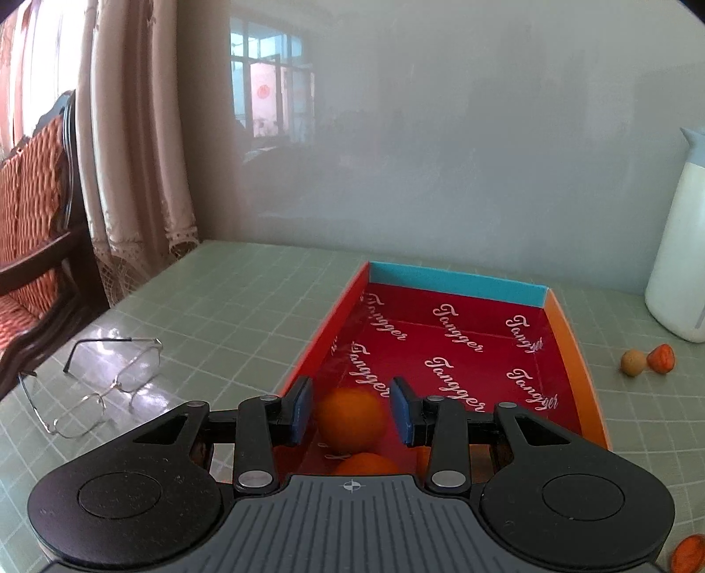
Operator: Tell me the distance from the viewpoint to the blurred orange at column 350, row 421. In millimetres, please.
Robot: 173 mm.
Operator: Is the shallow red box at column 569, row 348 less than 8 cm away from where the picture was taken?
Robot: No.
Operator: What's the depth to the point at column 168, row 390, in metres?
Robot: 0.227 m.
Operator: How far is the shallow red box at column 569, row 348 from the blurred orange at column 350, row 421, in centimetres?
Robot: 15.5 cm.
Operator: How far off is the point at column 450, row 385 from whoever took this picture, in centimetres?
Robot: 23.4 cm.
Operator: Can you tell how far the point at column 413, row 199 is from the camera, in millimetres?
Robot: 430 mm.
